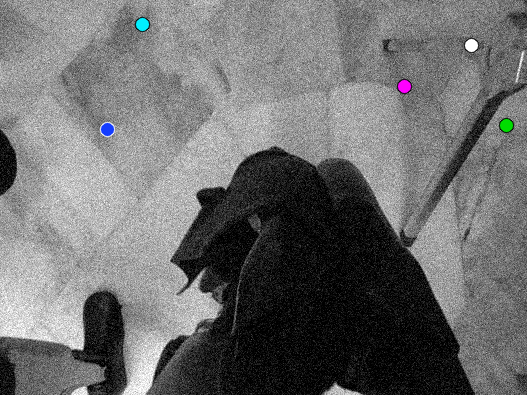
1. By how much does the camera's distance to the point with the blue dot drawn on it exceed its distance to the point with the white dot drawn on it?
9.5 in
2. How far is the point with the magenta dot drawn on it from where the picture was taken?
26.9 in
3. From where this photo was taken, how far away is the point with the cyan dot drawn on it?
27.4 in
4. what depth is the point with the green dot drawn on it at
26.8 in
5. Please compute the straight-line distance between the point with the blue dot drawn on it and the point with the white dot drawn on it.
24.9 in
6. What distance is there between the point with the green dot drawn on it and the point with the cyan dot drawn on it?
30.8 in
